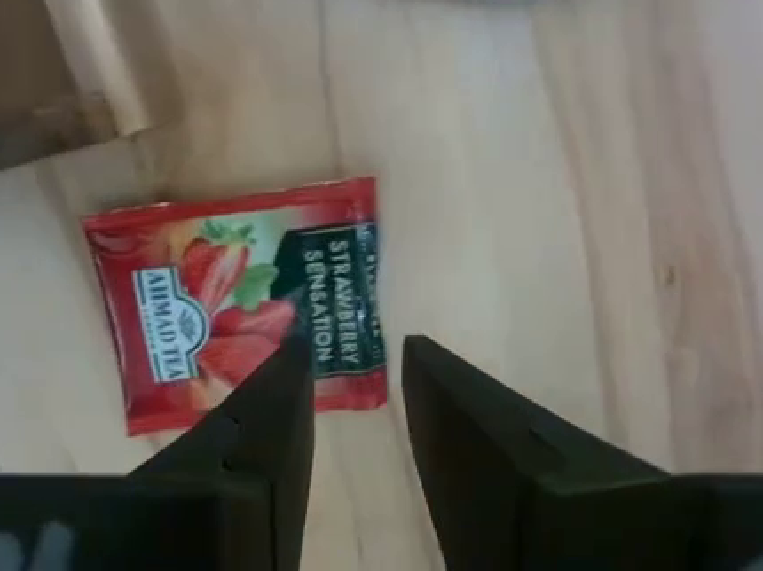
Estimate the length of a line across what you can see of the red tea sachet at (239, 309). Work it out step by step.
Physical size ≈ 7.0 cm
Edge pixels: (113, 325), (375, 292)
Size in pixels = √((375 − 113)² + (325 − 292)²) = 264 px
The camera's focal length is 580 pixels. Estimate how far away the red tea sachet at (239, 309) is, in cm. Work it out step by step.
Depth = focal length × physical size ÷ size in pixels = 580 × 7.0 ÷ 264 = 15.4 cm
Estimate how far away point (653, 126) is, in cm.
14.9
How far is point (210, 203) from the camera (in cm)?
14.5
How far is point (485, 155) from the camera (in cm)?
15.0
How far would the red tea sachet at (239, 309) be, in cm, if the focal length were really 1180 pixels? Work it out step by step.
Depth = focal length × physical size ÷ size in pixels = 1180 × 7.0 ÷ 264 = 31.3 cm
